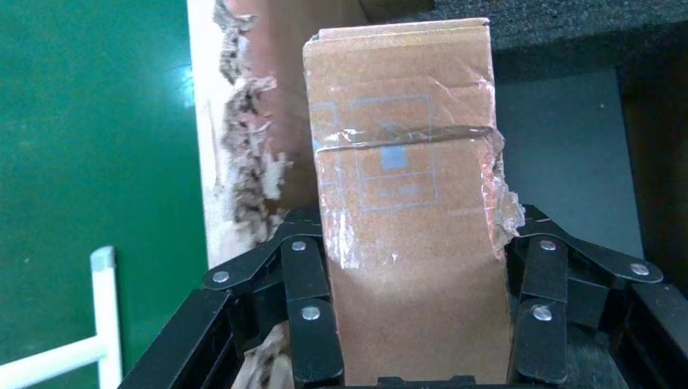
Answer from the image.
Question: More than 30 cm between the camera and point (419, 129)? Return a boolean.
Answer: False

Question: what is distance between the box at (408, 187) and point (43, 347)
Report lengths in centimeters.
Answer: About 56.3 cm.

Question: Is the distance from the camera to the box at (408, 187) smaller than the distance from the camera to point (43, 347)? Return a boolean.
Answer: True

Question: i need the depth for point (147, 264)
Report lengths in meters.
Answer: About 0.472 m.

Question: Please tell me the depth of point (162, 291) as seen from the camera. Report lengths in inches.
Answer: About 18.5 in.

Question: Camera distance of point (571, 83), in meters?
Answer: About 0.388 m.

